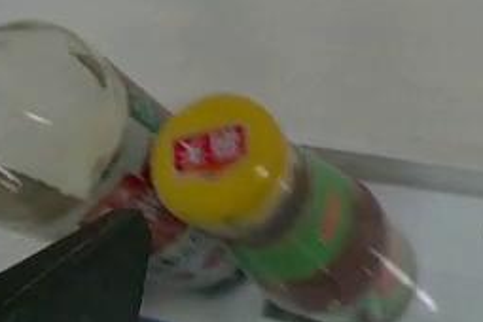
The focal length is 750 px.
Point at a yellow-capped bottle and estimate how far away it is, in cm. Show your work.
Position in the image: (309, 232)
Edge pixels: (241, 265), (330, 165)
Span in the image = sqrt((330 - 241)^2 + (265 - 165)^2) = 134 px
Actual span ≈ 3.8 cm
Distance = focal length * actual span / span in the image = 750 * 3.8 / 134 = 21.3 cm
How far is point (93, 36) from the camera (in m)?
0.441
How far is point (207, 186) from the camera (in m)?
0.178
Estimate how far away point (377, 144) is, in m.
0.377
